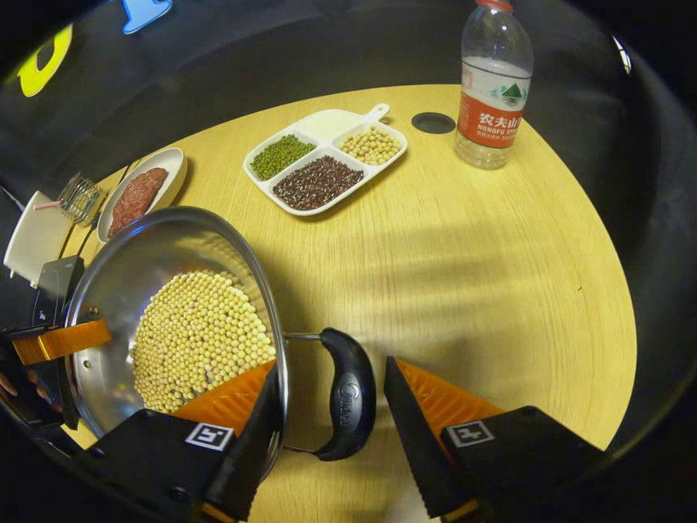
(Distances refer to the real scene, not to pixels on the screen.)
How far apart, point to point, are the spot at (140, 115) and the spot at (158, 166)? about 181 mm
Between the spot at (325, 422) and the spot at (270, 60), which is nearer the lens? the spot at (325, 422)
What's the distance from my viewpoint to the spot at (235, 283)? about 209 mm
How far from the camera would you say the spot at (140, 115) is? about 335 mm
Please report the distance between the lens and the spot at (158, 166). about 353 mm
